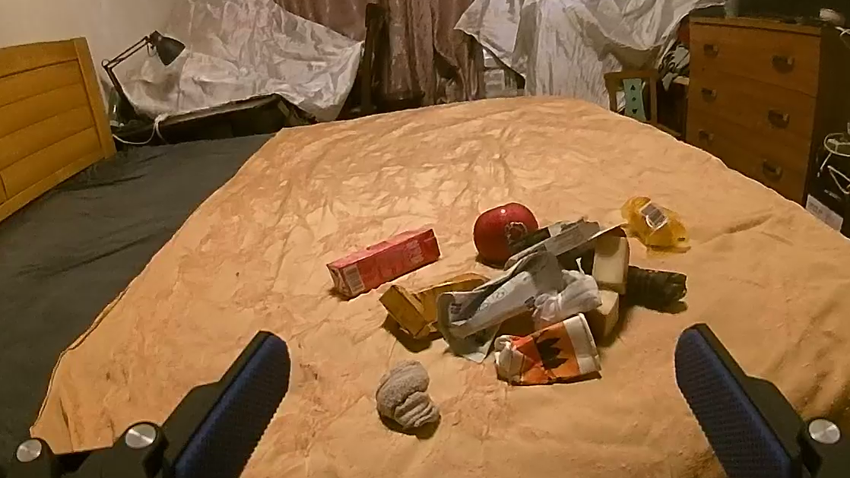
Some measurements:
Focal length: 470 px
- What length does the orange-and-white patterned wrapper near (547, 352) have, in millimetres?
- around 87 millimetres
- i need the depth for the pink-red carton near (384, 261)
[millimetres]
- Around 524 millimetres.
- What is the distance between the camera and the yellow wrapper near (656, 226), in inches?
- The yellow wrapper near (656, 226) sits about 21.4 inches away.
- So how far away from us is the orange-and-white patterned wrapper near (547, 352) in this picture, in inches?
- It's roughly 15.0 inches from the lens.
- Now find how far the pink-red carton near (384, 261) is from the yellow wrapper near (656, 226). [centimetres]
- Approximately 32.8 centimetres.
